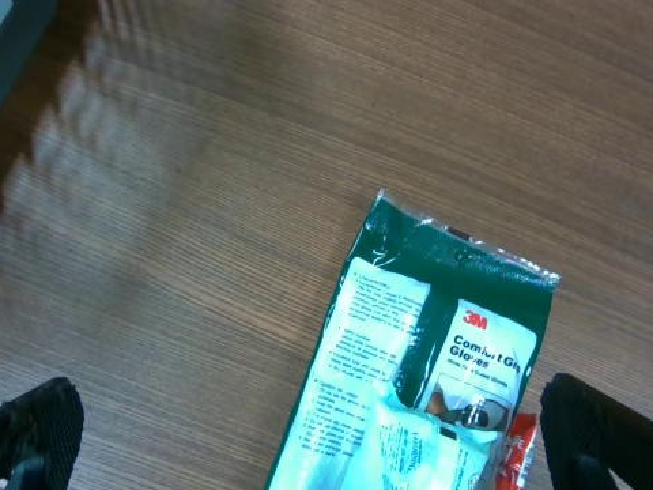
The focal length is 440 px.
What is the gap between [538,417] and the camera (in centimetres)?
8.9

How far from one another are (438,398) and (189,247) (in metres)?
0.180

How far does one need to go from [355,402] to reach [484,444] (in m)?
0.077

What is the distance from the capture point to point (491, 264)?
293 mm

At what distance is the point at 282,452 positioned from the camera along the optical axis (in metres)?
0.247

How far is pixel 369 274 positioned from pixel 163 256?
130mm

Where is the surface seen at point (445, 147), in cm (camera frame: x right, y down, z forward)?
(8.4, -6.9, 31.5)

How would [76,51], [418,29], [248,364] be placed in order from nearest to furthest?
[248,364] → [76,51] → [418,29]

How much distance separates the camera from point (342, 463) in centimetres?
24.9

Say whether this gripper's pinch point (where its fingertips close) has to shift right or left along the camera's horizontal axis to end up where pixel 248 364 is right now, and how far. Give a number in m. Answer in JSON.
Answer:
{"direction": "left", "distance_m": 0.044}

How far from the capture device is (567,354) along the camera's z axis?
0.297 m

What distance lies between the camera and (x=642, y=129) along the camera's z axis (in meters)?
0.337

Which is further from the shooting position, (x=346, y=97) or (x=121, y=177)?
(x=346, y=97)

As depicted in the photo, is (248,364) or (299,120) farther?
(299,120)

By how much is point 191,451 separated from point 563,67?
0.375 m

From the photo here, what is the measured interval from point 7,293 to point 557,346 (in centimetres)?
35.2

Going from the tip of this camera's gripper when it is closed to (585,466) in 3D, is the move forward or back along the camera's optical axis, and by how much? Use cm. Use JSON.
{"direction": "back", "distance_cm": 2.2}

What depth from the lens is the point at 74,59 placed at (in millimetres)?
294

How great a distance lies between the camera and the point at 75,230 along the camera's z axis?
27.3 cm

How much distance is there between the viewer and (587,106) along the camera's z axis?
33.5 cm

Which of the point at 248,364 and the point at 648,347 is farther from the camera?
the point at 648,347

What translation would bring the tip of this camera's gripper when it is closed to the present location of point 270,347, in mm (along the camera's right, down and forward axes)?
(-31, 30, 179)

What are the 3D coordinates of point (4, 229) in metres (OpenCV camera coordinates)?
(-0.202, -0.010, 0.268)

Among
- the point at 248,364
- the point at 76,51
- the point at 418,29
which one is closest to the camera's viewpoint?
the point at 248,364

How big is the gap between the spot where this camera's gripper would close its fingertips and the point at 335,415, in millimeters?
173

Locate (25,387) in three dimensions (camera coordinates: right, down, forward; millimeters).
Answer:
(-179, 84, 253)
